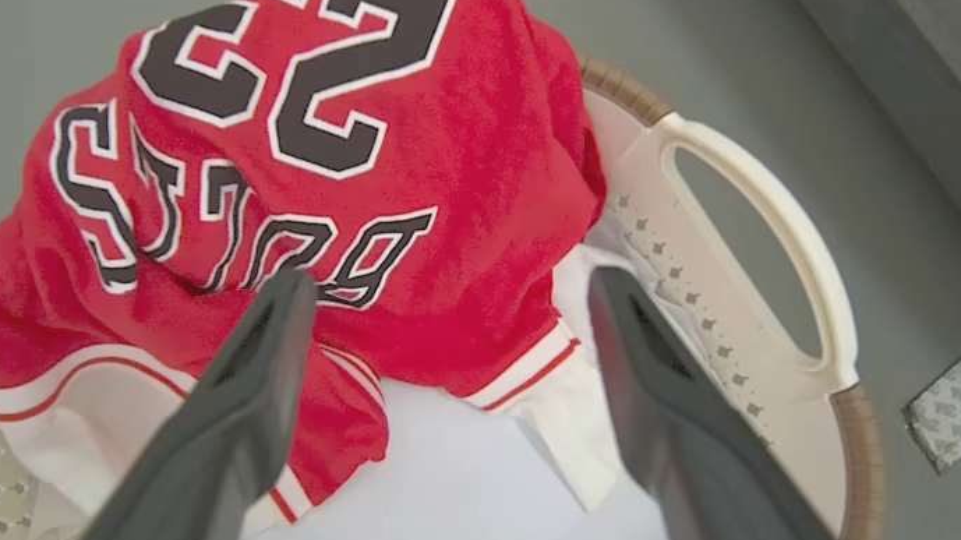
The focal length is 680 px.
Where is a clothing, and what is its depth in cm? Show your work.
Pixel: (334, 129)
Endpoints: (169, 22), (386, 436)
Size in the image = √((386 - 169)² + (436 - 22)²) = 467 px
True size ≈ 17.8 cm
Distance from the camera = focal length · true size / size in the image = 680 · 17.8 / 467 = 25.9 cm
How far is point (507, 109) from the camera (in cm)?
24.4
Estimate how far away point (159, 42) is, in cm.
22.1
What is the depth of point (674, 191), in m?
0.268
